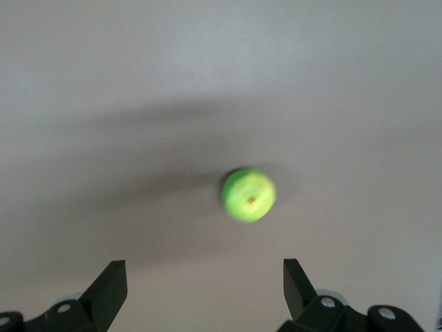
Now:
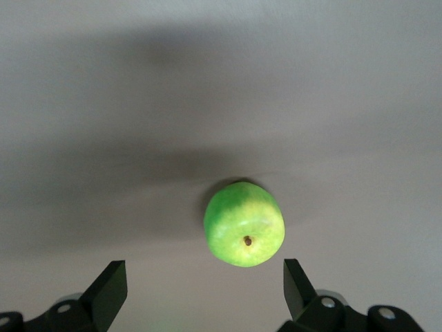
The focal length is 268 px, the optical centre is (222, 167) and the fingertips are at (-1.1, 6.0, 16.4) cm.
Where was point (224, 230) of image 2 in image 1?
[234, 194]
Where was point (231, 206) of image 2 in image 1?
[238, 179]
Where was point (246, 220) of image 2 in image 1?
[248, 186]
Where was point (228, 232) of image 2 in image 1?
[237, 195]
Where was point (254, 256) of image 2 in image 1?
[254, 212]
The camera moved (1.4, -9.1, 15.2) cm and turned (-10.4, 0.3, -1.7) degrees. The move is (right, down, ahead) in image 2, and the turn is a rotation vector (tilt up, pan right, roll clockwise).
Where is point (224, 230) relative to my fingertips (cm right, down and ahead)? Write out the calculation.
Same point in image 1: (234, 194)
Lens distortion: small
With the camera's turn undone = (234, 194) rotated by (10.4, -0.3, 1.7) degrees = (232, 146)
Parallax in y = 146 - 230 = -84 px
Pixels from centre = 146 - 167 = -21 px
Depth = (focal length × move down - pixels from centre × move ahead) / parallax = (268 × (-9.1) - (-21) × 15.2) / (-84) = (-2438.8 - (-319.2)) / (-84) = -2119.6 / (-84) = 25.2 cm
Right of the camera = (x - centre x) × depth / focal length = (224 - 222) × 25.2 / 268 = 0.2 cm
Down from the camera = (y - centre y) × depth / focal length = (230 - 167) × 25.2 / 268 = 5.9 cm
From the fingertips = (right, down, depth) - fingertips = (0.2, 5.9, 25.2) - (-1.1, 6.0, 16.4) = (1.3, -0.1, 8.8) cm
Is that point where the fingertips would close? no
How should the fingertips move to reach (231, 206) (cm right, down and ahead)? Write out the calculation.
Same point in image 1: (238, 179)
Lens distortion: small
With the camera's turn undone = (238, 179) rotated by (10.4, -0.3, 1.7) degrees = (237, 131)
Parallax in y = 131 - 206 = -75 px
Pixels from centre = 131 - 167 = -36 px
Depth = (focal length × move down - pixels from centre × move ahead) / parallax = (268 × (-9.1) - (-36) × 15.2) / (-75) = (-2438.8 - (-547.2)) / (-75) = -1891.6 / (-75) = 25.2 cm
Right of the camera = (x - centre x) × depth / focal length = (231 - 222) × 25.2 / 268 = 0.8 cm
Down from the camera = (y - centre y) × depth / focal length = (206 - 167) × 25.2 / 268 = 3.7 cm
From the fingertips = (right, down, depth) - fingertips = (0.8, 3.7, 25.2) - (-1.1, 6.0, 16.4) = (1.9, -2.3, 8.8) cm
Is that point where the fingertips would close? no
